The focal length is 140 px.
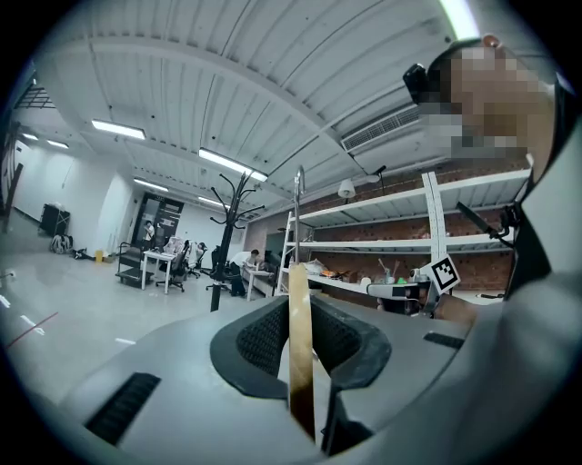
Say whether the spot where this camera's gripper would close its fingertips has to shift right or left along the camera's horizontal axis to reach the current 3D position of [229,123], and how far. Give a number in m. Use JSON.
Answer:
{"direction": "left", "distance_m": 0.909}

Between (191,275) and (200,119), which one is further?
(191,275)

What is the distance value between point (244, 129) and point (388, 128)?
6.172ft

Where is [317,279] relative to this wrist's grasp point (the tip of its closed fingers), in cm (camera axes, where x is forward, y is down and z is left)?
(145.9, 51.6, -30.3)

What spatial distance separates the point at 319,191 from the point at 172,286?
4041mm

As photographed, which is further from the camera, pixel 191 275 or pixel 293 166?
pixel 191 275

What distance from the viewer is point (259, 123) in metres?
1.583

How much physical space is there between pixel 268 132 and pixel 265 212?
332.4cm

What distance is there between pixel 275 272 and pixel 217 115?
3053 mm

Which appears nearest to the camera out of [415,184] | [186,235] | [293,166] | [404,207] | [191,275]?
[404,207]

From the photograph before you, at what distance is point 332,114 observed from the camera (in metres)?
1.320

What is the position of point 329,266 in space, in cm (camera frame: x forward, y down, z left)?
(221.0, 58.6, -63.3)

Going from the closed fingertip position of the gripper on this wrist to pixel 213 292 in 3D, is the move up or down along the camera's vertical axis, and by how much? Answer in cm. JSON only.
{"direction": "down", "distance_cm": 31.5}

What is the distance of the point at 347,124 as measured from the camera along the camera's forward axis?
141.2cm

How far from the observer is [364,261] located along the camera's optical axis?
5.799 feet

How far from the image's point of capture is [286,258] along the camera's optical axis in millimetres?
2379

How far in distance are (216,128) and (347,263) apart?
2.904 metres

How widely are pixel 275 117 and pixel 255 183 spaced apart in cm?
162.7

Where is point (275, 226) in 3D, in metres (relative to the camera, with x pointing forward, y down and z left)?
(4.087, -0.151, 0.499)

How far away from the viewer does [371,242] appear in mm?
1178

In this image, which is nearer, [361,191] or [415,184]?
[415,184]

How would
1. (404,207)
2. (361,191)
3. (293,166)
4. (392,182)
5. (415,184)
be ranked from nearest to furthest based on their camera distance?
(404,207), (415,184), (392,182), (361,191), (293,166)

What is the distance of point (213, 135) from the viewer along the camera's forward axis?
181.1 centimetres

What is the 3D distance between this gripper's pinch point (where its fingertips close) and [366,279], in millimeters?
1368

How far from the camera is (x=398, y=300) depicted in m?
0.227

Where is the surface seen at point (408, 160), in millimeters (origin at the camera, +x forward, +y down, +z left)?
(1317, -913, -1491)

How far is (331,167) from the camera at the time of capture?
7.562 feet
